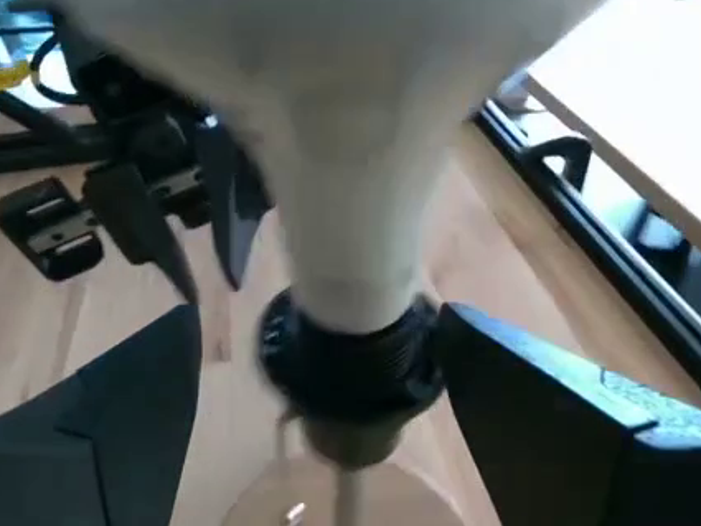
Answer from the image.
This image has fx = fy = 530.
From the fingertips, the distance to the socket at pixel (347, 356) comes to 0.008 meters.
